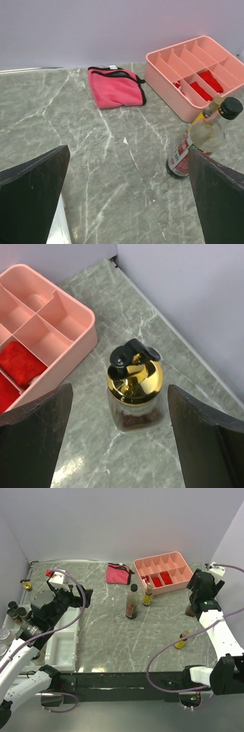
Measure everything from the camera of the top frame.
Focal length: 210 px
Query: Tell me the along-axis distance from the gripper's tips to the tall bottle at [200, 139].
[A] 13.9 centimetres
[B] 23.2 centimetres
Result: A
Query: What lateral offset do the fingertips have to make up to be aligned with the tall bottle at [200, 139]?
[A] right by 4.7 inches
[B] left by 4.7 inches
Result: A
